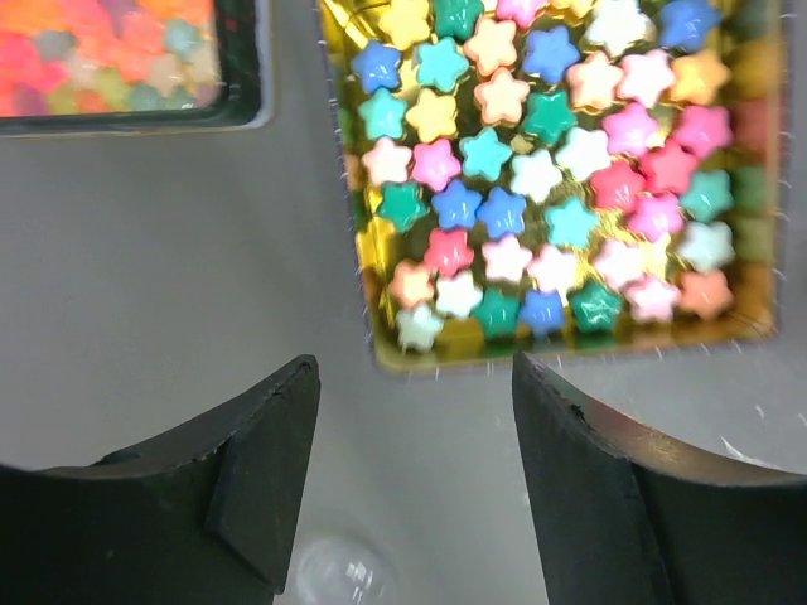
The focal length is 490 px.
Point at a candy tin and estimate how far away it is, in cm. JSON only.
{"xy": [564, 164], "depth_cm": 22.6}
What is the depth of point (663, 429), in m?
0.262
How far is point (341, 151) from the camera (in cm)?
22.0
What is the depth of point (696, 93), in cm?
21.3
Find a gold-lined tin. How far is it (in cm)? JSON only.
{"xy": [752, 49], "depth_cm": 19.8}
